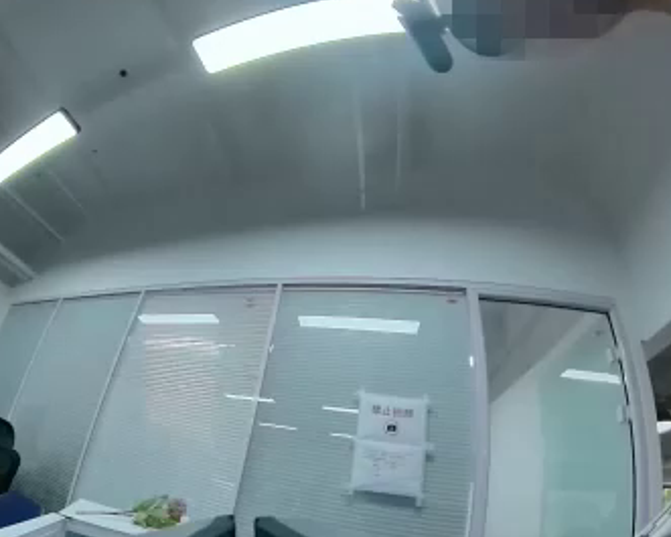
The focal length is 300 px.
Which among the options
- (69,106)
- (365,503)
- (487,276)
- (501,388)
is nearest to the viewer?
(365,503)

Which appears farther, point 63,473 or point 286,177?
point 286,177

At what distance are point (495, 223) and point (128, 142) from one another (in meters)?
3.327

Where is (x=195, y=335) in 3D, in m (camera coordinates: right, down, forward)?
(-0.954, 0.434, 1.926)

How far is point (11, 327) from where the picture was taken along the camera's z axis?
7.806 feet

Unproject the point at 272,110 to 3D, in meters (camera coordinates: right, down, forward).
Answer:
(-0.457, -1.342, 2.553)

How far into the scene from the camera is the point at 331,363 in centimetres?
171.6

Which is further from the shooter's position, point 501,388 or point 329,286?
point 329,286

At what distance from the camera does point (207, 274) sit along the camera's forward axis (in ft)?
7.464

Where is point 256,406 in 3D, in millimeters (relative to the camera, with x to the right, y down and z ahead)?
(-428, 775, 1573)

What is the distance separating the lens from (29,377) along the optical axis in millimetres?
1869

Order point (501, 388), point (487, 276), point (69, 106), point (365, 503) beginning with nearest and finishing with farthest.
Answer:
point (365, 503) < point (501, 388) < point (487, 276) < point (69, 106)

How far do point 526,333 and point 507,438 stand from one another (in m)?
0.665

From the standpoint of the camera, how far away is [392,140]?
2.694 m

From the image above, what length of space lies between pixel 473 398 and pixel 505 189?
176.4 centimetres

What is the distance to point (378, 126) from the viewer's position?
8.597 feet

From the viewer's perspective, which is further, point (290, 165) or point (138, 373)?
point (290, 165)

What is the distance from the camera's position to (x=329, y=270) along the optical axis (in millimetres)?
2149

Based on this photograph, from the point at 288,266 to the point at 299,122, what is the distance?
128.9 centimetres

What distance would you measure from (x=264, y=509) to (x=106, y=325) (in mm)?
2038

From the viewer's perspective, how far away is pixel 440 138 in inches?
104.65

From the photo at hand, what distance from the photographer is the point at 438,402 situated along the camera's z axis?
60.53 inches

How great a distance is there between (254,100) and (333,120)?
65.5 centimetres
